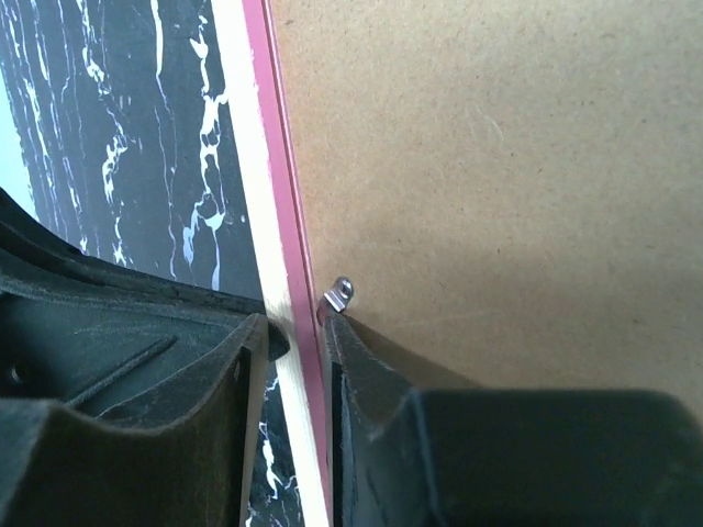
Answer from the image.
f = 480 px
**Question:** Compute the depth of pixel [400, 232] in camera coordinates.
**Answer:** 12.4 cm.

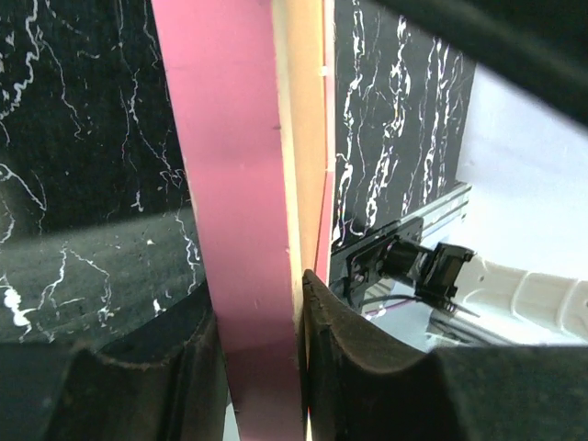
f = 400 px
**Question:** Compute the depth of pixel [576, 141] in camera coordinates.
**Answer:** 64.4 cm.

